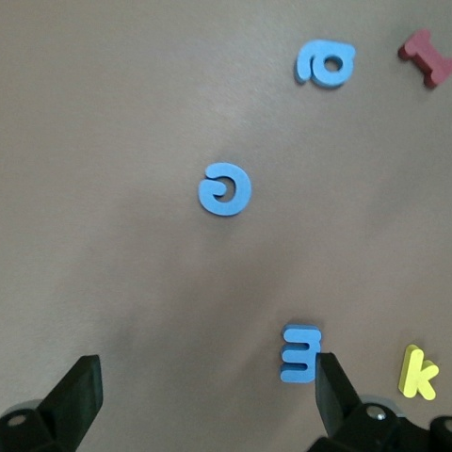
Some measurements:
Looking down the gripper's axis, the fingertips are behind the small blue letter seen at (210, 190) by 6.3 cm.
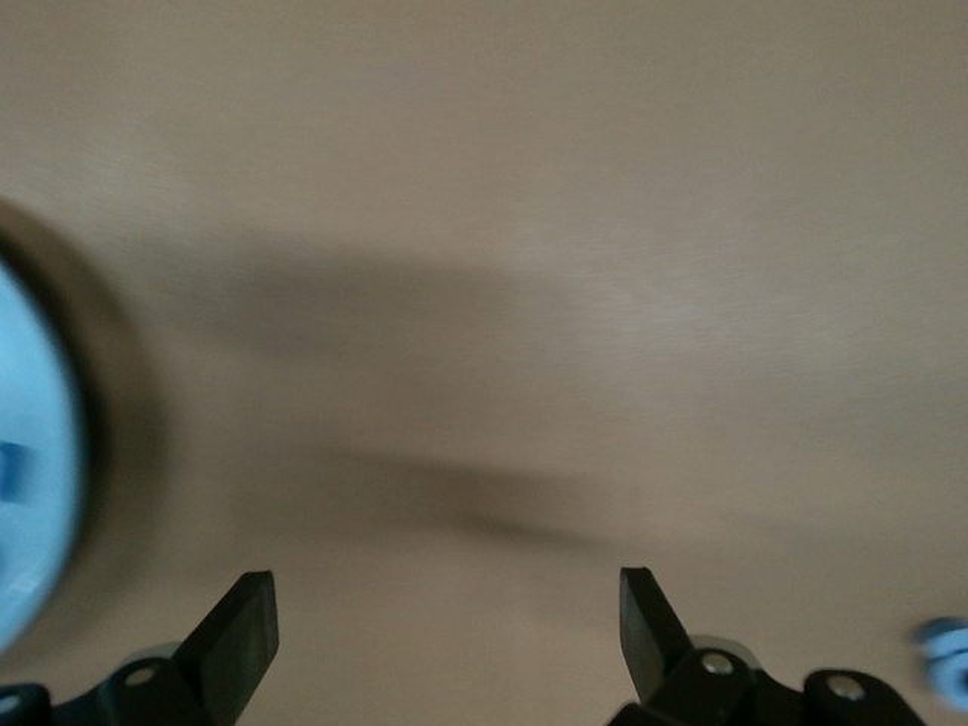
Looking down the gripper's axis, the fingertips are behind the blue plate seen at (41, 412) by 5.8 cm.
